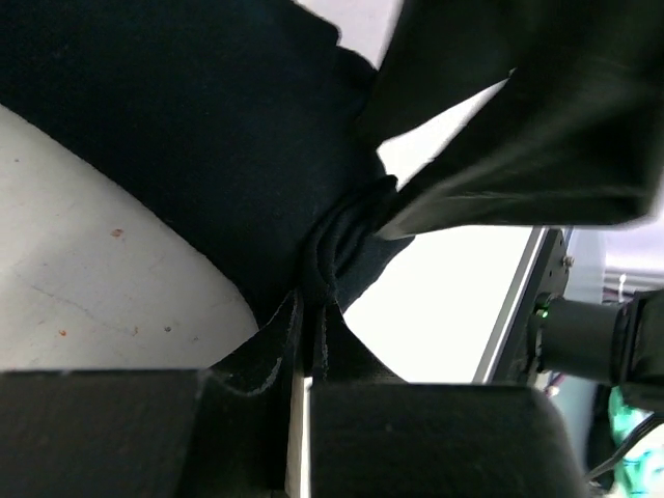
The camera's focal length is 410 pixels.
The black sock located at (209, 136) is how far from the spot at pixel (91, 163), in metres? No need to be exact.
Around 0.03 m, point to point.

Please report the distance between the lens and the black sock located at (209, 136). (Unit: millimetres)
The black sock located at (209, 136) sits about 123 mm away.

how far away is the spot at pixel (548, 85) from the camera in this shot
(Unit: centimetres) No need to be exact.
7 cm from the camera.

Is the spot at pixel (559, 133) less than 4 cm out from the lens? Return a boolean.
false

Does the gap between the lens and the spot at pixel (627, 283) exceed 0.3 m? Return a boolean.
true

